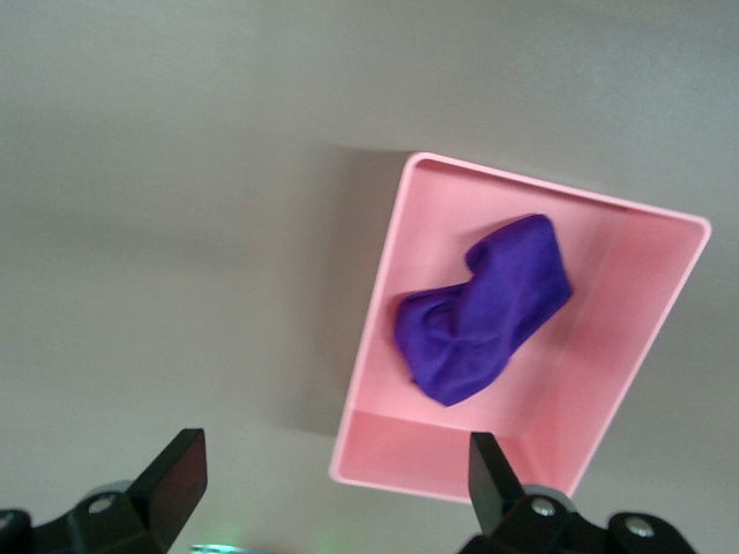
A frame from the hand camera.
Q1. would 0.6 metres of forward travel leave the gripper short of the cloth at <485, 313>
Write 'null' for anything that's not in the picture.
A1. no

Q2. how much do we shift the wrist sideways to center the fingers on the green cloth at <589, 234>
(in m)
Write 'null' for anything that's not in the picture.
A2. null

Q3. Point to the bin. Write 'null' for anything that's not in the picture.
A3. <393, 439>

